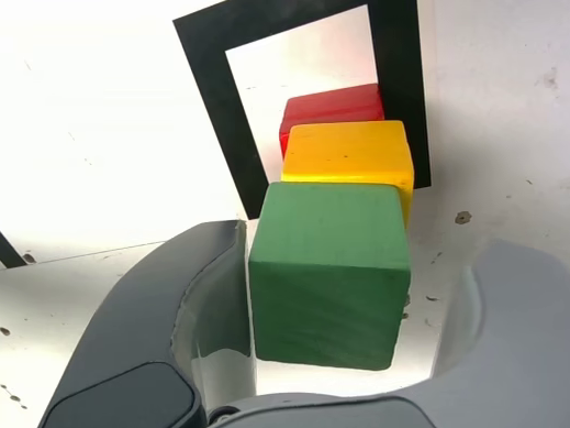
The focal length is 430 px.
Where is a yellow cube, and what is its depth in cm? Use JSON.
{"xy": [330, 153], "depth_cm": 14.4}
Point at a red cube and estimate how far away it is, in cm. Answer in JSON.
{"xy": [357, 103], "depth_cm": 17.4}
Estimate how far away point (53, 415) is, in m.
0.068
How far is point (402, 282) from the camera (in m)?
0.102
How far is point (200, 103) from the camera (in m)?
0.208
